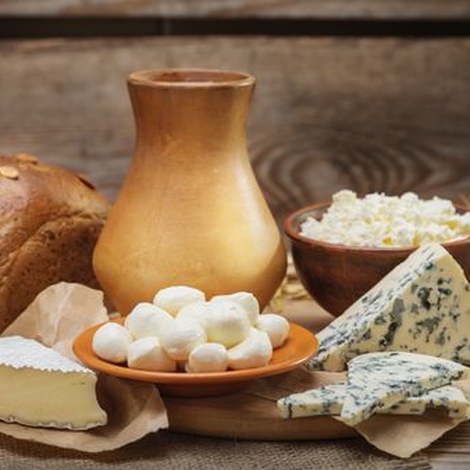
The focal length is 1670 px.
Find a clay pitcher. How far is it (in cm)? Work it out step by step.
Pixel: (191, 195)
Edge pixels: (185, 284), (193, 70)
Size in the image = √((193 − 185)² + (284 − 70)²) = 214 px
Actual size ≈ 16.2 cm
Distance from the camera = focal length × actual size ÷ size in the image = 1670 × 16.2 ÷ 214 = 126.4 cm
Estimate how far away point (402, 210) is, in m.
1.29
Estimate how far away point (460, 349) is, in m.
1.19
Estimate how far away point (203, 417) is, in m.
1.13
